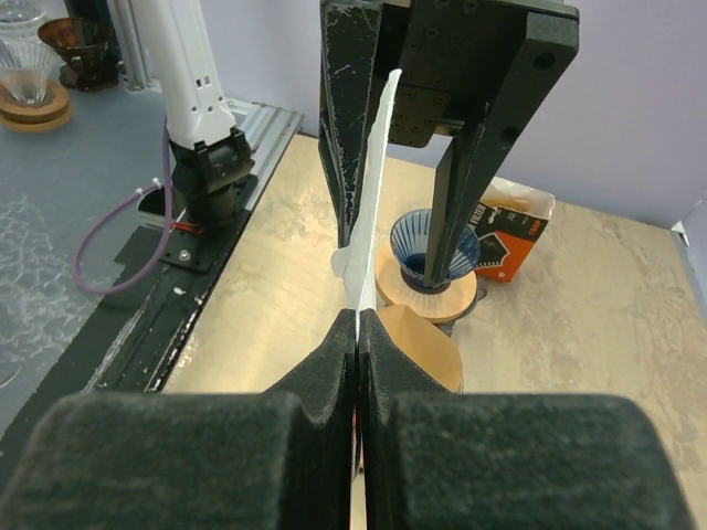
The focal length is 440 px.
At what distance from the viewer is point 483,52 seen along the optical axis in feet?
0.564

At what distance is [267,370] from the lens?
1.639 ft

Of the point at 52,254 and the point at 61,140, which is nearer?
the point at 52,254

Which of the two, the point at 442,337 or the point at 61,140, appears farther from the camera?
the point at 61,140

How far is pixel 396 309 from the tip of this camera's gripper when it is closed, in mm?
215

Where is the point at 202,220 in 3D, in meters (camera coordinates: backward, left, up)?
(-0.587, 0.215, 0.068)

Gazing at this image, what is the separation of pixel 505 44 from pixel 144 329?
48.2 centimetres

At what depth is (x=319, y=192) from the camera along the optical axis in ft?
2.283

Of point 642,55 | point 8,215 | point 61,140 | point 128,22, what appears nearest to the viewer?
point 8,215

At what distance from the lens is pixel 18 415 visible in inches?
16.61

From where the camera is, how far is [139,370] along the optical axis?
472 mm

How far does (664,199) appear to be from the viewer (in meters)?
0.784

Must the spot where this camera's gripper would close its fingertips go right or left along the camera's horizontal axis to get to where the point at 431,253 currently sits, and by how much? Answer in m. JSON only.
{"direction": "right", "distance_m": 0.037}

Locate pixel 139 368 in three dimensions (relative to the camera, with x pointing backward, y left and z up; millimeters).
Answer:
(-474, 244, -107)

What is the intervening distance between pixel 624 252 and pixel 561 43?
2.249 ft

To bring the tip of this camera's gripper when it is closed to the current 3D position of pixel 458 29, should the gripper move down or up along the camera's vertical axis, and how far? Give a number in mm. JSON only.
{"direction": "up", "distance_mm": 107}

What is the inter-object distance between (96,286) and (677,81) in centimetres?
85.5

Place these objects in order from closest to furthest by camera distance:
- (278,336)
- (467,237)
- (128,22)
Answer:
(467,237) → (278,336) → (128,22)

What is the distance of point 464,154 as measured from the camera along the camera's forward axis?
19.3 cm

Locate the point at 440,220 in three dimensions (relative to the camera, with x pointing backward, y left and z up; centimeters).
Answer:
(-21.1, -3.9, 2.5)

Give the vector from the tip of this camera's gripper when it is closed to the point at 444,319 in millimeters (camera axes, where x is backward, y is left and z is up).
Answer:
(-323, -92, -37)

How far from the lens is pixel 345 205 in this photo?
0.198 meters

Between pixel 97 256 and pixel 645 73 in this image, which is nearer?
pixel 97 256

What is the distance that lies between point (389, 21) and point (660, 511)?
0.179 meters

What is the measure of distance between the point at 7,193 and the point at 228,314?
1.194 feet

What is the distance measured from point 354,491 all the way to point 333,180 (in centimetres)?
17.1

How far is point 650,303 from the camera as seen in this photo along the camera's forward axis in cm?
65.8
